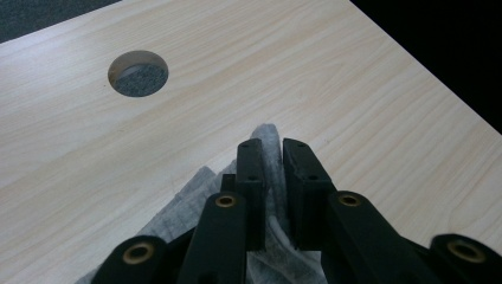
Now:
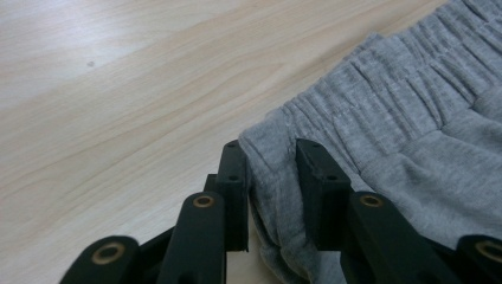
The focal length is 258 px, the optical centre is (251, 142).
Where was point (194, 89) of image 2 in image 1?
[58, 218]
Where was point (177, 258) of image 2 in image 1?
on the gripper
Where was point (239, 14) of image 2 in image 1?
[108, 139]
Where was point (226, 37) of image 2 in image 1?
[93, 163]
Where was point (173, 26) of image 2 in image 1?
[46, 156]
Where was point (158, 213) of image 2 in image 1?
out of view
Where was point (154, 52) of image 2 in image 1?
[25, 184]
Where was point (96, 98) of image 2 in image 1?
out of view
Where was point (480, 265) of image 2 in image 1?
on the gripper
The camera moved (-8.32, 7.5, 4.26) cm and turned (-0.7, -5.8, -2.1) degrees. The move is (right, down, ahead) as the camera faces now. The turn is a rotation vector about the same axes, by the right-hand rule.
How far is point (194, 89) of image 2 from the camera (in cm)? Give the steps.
Same point in image 1: (58, 218)
Lens distortion: small
Corrected for the turn = (58, 218) rotated by (0.7, 5.8, 2.1) degrees = (94, 204)
Parallax in y = 204 - 89 = 115 px
Pixels from centre = 204 - 142 = 62 px
Depth = (focal length * move down - pixels from centre * move ahead) / parallax = (258 * 7.5 - 62 * 4.26) / 115 = (1935 - 264.12) / 115 = 1670.88 / 115 = 14.5 cm
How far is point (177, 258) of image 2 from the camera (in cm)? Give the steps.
Same point in image 1: it moves with the camera, so can't triangulate
Depth ≈ 5.1 cm
